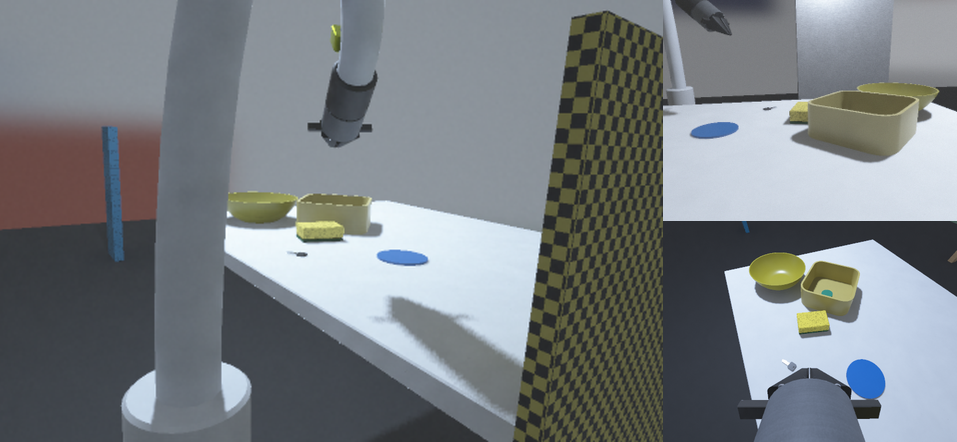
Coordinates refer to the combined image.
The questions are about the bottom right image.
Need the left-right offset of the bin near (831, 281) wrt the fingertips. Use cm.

right: 8.4

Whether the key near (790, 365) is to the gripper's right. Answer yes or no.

no

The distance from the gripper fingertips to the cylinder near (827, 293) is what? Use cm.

35.3

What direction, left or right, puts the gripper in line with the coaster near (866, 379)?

right

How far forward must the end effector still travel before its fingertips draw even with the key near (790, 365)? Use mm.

170

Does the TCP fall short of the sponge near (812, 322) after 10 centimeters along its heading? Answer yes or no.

yes

